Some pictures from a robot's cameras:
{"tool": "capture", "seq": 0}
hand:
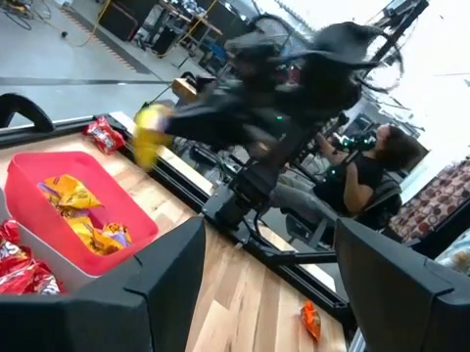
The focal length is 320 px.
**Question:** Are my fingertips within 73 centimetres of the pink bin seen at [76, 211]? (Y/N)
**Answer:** Y

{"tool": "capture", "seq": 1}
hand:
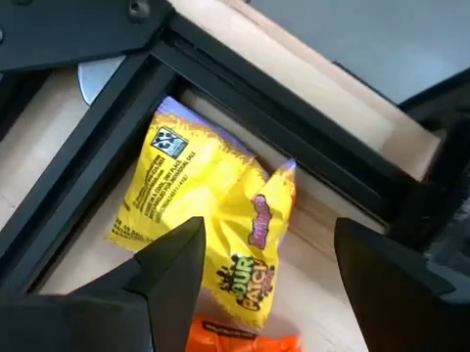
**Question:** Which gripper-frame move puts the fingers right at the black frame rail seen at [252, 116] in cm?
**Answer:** left 0.7 centimetres, up 3.6 centimetres, forward 2.9 centimetres

